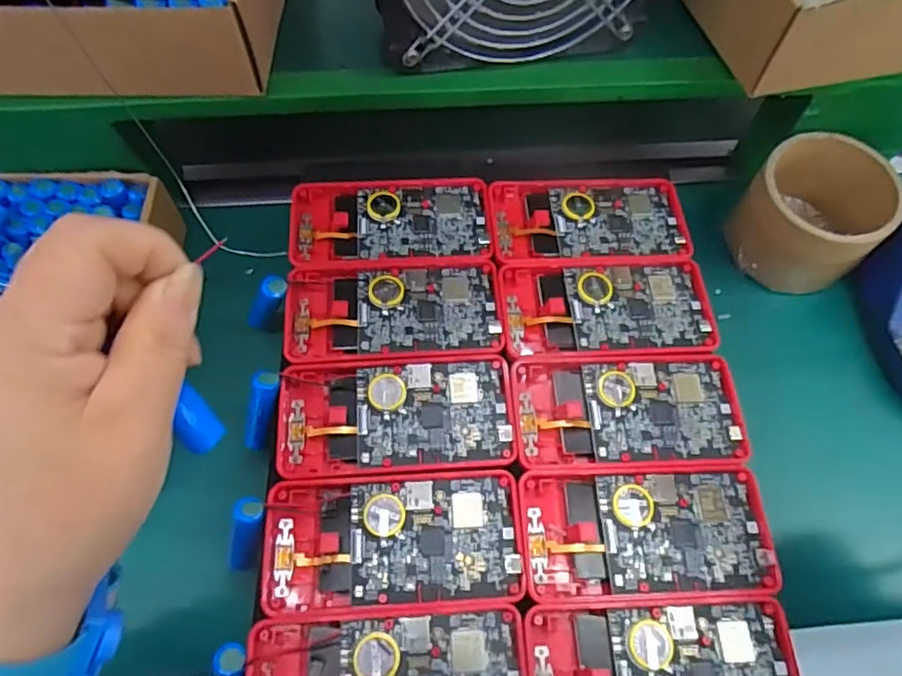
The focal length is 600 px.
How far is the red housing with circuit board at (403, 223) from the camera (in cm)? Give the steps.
Edges: (289, 225), (488, 220)
Physical size ≈ 12.5 cm
Apparent size = √((488 − 289)² + (225 − 220)²) = 199 px
Distance = focal length × physical size / apparent size = 600 × 12.5 / 199 = 37.7 cm
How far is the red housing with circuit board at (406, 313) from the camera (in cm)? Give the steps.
Edges: (283, 319), (500, 309)
Physical size ≈ 12.6 cm
Apparent size = √((500 − 283)² + (319 − 309)²) = 217 px
Distance = focal length × physical size / apparent size = 600 × 12.6 / 217 = 34.8 cm
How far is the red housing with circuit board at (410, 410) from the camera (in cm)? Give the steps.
Edges: (277, 425), (512, 412)
Physical size ≈ 12.6 cm
Apparent size = √((512 − 277)² + (425 − 412)²) = 235 px
Distance = focal length × physical size / apparent size = 600 × 12.6 / 235 = 32.2 cm
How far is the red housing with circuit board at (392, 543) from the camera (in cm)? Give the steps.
Edges: (262, 552), (520, 535)
Physical size ≈ 12.6 cm
Apparent size = √((520 − 262)² + (552 − 535)²) = 259 px
Distance = focal length × physical size / apparent size = 600 × 12.6 / 259 = 29.2 cm
